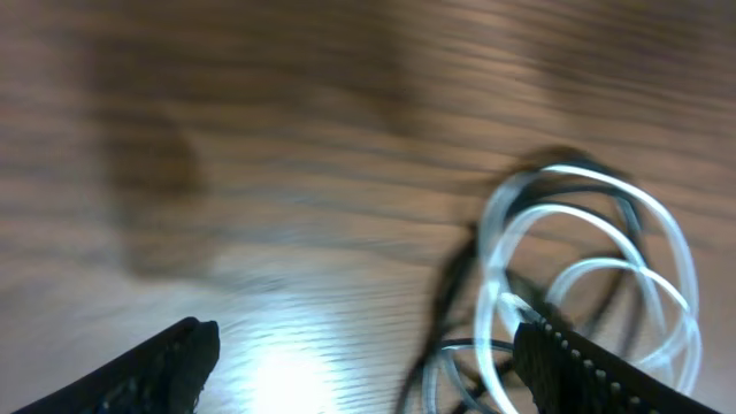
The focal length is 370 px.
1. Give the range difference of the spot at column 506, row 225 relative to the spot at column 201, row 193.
0.045 m.
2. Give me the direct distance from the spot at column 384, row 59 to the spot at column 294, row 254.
0.082 m.
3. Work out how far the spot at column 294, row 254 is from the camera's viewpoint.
0.144 m.
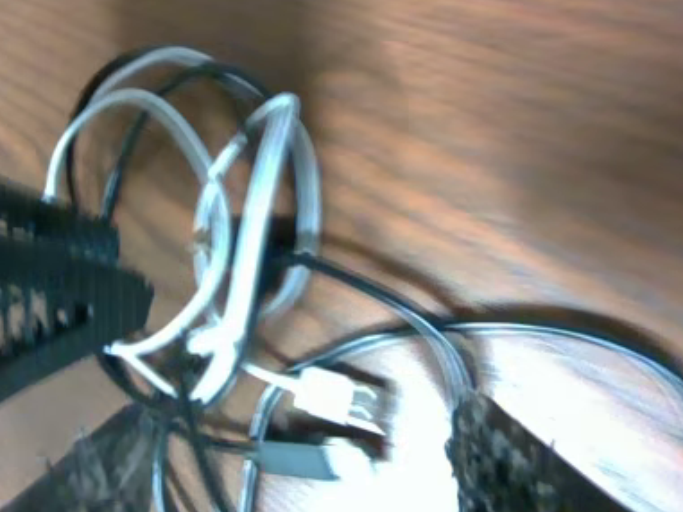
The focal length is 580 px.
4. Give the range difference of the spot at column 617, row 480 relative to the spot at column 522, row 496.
0.076 m.
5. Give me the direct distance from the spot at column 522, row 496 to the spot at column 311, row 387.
0.120 m.
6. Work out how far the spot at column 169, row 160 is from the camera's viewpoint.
0.221 m.
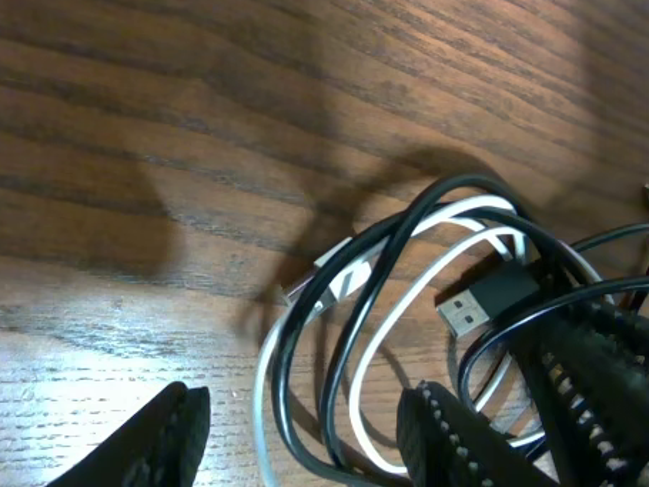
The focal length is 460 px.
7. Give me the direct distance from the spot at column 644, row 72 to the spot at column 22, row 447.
0.232 m.
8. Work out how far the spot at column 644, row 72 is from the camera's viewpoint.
0.174 m.
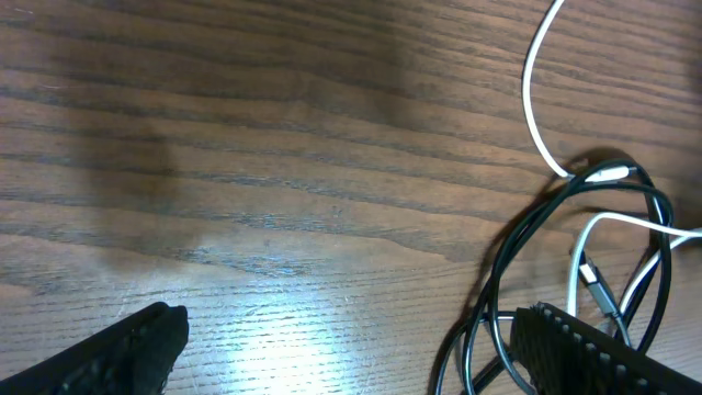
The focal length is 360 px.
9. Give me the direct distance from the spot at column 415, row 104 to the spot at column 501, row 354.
0.132 m.
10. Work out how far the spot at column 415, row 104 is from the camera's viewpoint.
0.149 m.
